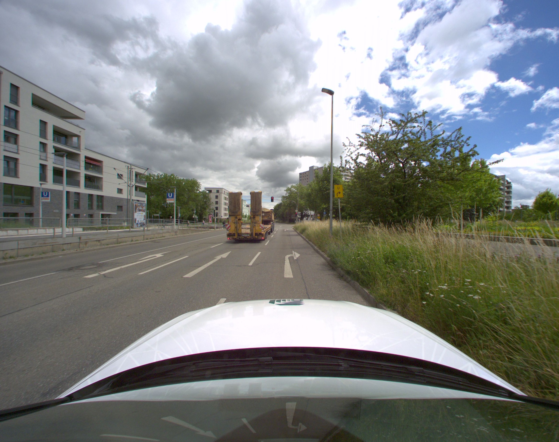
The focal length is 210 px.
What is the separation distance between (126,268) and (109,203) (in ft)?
137

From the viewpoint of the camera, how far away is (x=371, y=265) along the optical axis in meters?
4.46

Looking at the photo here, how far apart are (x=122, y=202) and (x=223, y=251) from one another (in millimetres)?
43014

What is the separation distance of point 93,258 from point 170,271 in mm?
5099

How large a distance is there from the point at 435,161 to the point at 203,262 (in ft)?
39.0

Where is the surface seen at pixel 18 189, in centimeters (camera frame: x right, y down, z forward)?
(-3654, -416, 2880)

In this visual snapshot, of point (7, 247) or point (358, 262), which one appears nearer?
point (358, 262)

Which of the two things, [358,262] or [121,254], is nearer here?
[358,262]

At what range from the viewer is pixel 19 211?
2556cm

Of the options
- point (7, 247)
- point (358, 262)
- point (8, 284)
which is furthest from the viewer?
point (7, 247)

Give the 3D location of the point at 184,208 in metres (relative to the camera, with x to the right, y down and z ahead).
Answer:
(-34.08, -3.70, 71.91)

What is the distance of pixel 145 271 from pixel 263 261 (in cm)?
380

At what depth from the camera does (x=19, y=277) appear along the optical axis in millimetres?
5938

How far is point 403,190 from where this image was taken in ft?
32.8

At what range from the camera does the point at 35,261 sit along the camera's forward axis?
8.25 m

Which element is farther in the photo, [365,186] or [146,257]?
[365,186]

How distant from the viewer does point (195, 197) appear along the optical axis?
73679 mm

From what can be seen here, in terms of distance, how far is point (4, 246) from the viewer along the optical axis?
25.5 ft

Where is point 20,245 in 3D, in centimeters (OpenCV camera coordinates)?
(-1037, 101, 825)

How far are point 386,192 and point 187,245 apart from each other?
40.9 ft

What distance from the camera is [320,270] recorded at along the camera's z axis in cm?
635

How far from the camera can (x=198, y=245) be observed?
42.8 feet

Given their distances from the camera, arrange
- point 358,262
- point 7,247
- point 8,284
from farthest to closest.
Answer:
point 7,247 > point 8,284 > point 358,262
